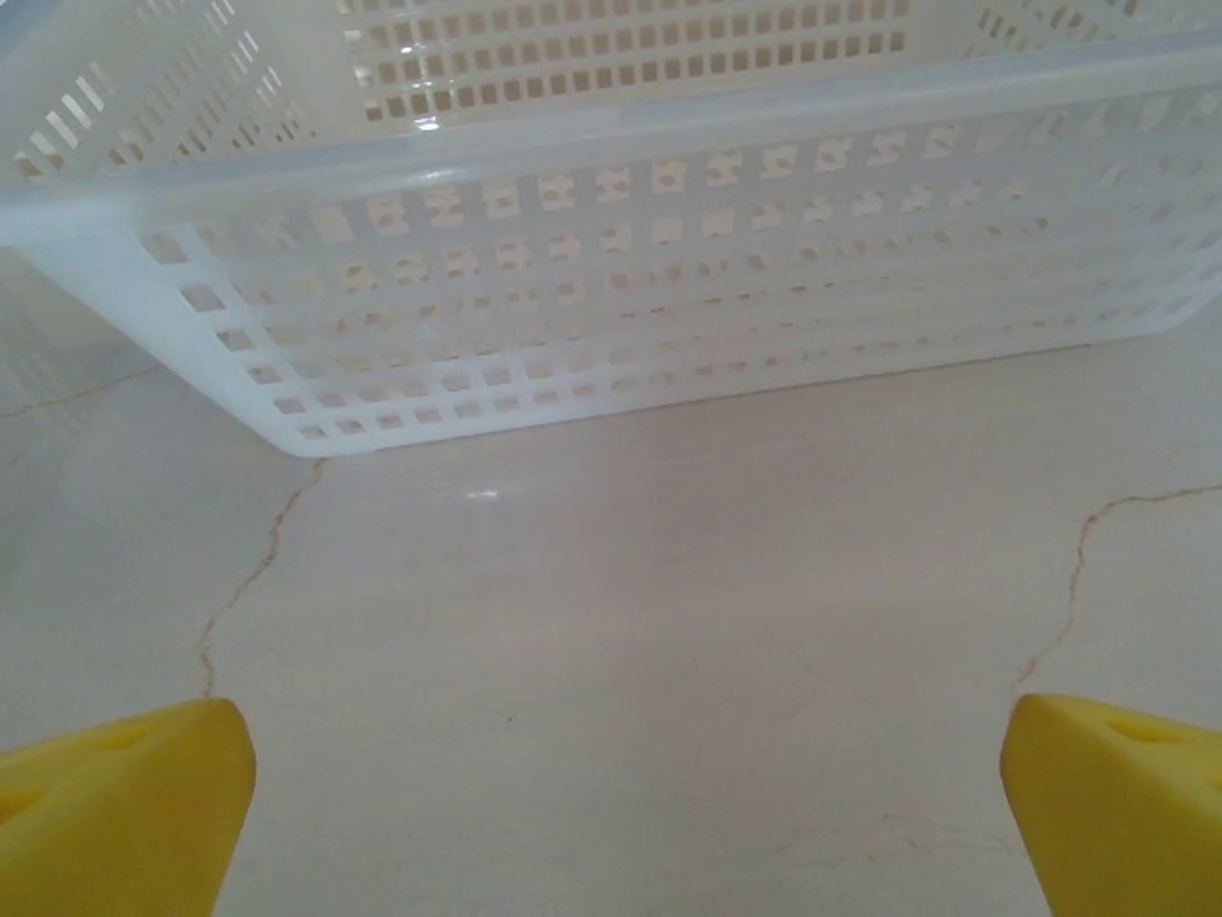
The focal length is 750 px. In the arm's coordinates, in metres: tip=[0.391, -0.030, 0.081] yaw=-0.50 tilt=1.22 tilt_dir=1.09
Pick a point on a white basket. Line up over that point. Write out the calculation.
White basket: pixel (613, 249)
Where the gripper would land: (646, 885)
Gap right in the picture ~ -0.001 m
Gap up in the picture ~ 0.093 m
Picture right, in the arm's axes = (cos(yaw), sin(yaw)) = (cos(-0.50), sin(-0.50)) = (0.878, -0.479)
Picture up, in the arm's axes = (-sin(yaw), cos(yaw)) = (0.479, 0.878)
Move = gap right * picture right + gap up * picture up = -0.001 * (0.878, -0.479) + 0.093 * (0.479, 0.878) = (0.044, 0.082) m
New position = tip + move = (0.391, -0.030) + (0.044, 0.082) = (0.435, 0.052) m
Distance to move = sqrt(0.044**2 + 0.082**2) = 0.093 m
Lined up before moving (within 0.02 m)? 0.093 >= 0.02, so no
